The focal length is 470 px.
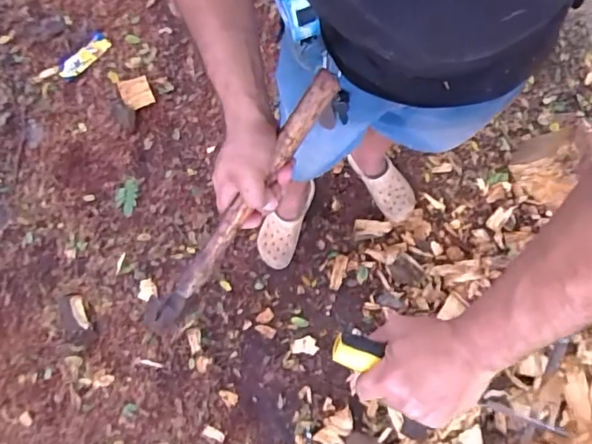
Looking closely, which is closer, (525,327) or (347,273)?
(525,327)

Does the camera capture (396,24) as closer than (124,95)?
Yes

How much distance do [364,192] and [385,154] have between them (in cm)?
13.5

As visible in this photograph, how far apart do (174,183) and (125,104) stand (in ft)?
0.95

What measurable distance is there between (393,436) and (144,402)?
68.7cm

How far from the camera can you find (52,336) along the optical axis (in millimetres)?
1436

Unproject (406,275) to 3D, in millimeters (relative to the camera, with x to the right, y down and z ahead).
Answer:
(317, 151, 1341)

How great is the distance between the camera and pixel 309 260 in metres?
1.41

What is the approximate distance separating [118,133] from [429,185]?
3.141ft

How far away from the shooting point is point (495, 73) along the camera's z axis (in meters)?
0.57

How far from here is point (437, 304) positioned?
1304mm

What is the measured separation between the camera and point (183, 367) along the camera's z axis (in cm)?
139.5

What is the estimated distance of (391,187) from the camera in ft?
4.39

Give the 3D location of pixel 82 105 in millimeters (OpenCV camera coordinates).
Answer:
(-650, -361, 1514)

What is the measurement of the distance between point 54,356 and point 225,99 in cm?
121.3

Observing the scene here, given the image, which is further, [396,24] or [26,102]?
[26,102]

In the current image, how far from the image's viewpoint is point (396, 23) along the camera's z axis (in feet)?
1.21

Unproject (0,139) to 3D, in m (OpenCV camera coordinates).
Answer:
(-0.888, -0.254, 1.528)

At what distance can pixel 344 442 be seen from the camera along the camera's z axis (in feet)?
4.25

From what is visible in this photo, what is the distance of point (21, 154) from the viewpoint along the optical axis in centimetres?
152.8

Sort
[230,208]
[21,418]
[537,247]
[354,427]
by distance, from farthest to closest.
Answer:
1. [21,418]
2. [354,427]
3. [230,208]
4. [537,247]

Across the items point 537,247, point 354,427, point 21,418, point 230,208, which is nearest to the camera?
point 537,247

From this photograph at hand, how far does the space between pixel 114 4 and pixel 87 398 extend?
119.6cm
